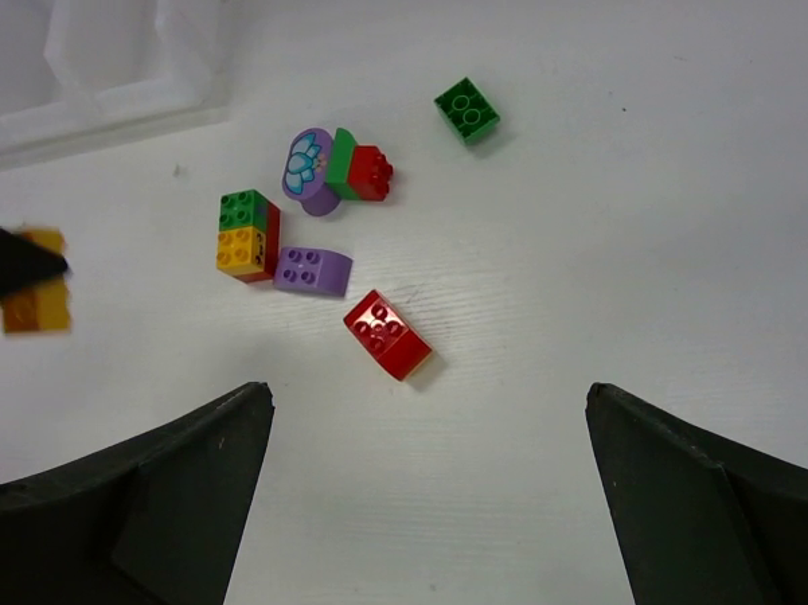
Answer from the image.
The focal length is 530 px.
If a pointer landed on the green brick at (471,114) when it was meant for the small purple brick at (305,269), which direction would correct it, right or left? left
To stop the green brick at (471,114) from being pushed sideways into the curved purple brick at (303,182), which side of the green brick at (471,114) should a stopper go on, right or left, as the camera sees it? left
Scanning this photo from bottom to top, which do you reach first, the small purple brick at (305,269) or the green brick at (471,114)? the small purple brick
